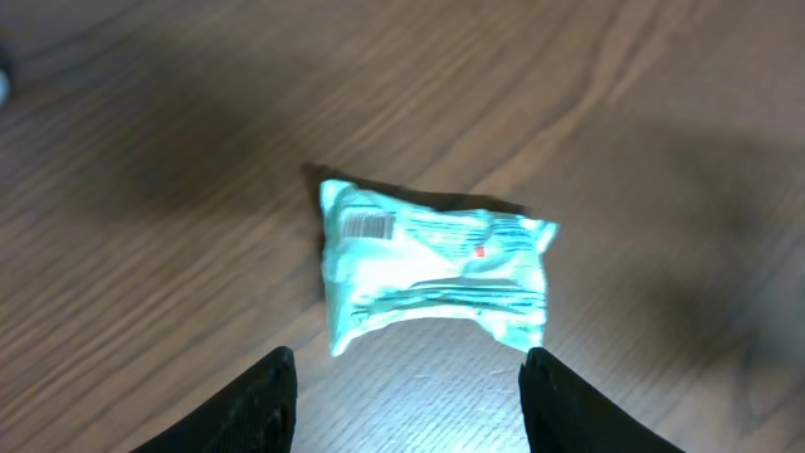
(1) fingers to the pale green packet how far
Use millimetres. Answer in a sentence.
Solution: The gap from the gripper tips to the pale green packet is around 96 millimetres.
